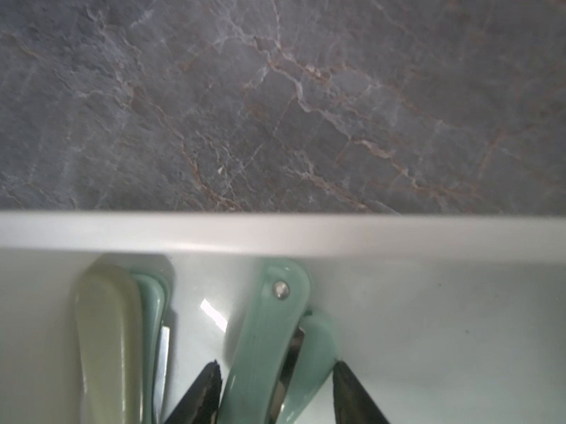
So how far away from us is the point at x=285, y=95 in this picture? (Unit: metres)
It's roughly 0.10 m from the lens.

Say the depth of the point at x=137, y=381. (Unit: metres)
About 0.09 m.

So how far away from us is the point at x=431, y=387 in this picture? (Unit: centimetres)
Approximately 10 cm.

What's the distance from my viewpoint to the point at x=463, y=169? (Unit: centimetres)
10 cm or so.

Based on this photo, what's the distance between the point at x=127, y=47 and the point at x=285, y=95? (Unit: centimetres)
I'd say 7 cm.

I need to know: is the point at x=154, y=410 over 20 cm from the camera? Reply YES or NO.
NO

